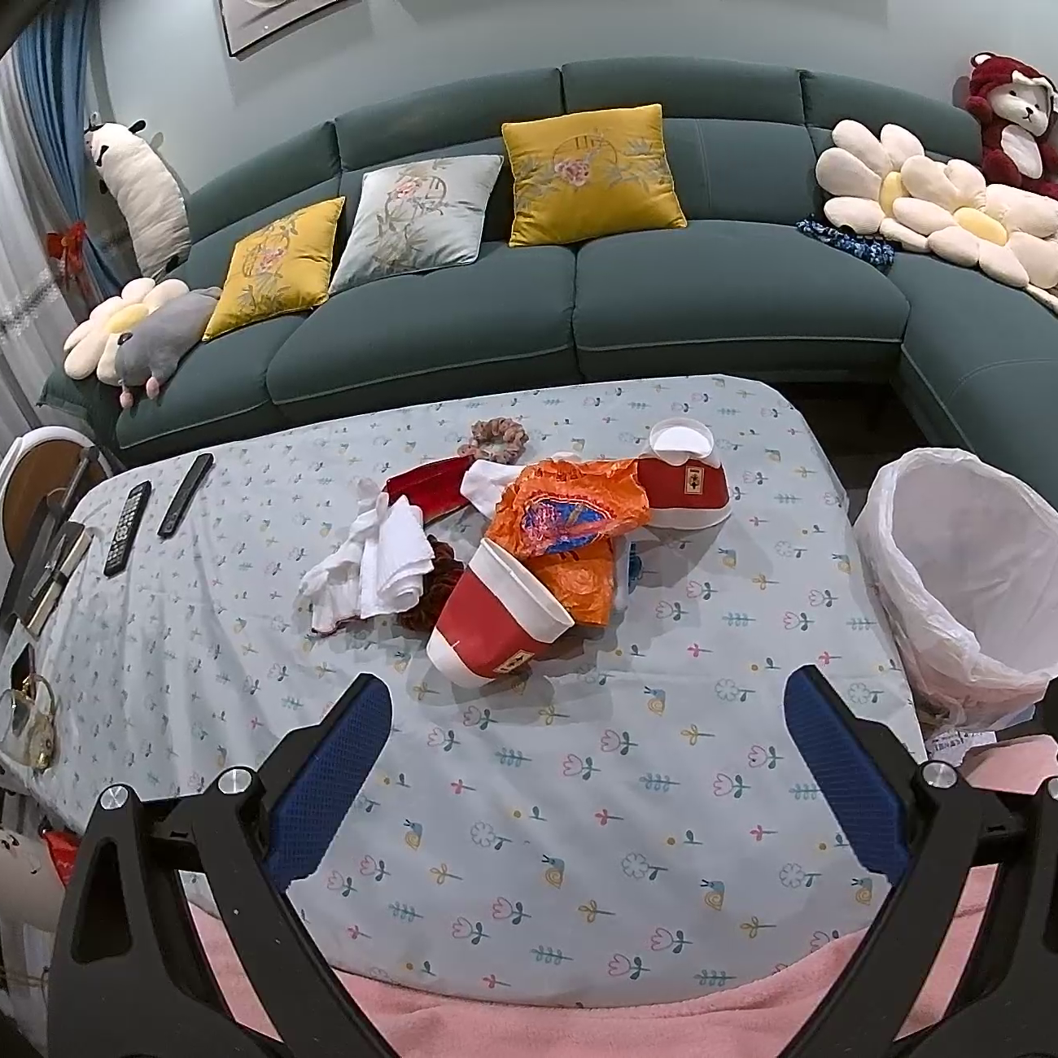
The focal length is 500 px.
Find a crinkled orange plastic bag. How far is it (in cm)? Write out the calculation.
Pixel: (561, 504)
Opposite edges: (492, 519), (641, 488)
Size in the image = √((641 − 492)² + (519 − 488)²) = 152 px
Physical size ≈ 12.1 cm
Depth = focal length × physical size ÷ size in the image = 500 × 12.1 ÷ 152 = 39.8 cm
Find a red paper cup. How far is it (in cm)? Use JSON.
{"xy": [498, 618], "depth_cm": 31.4}
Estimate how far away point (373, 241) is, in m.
1.02
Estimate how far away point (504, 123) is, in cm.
106.4
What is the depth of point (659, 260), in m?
0.92
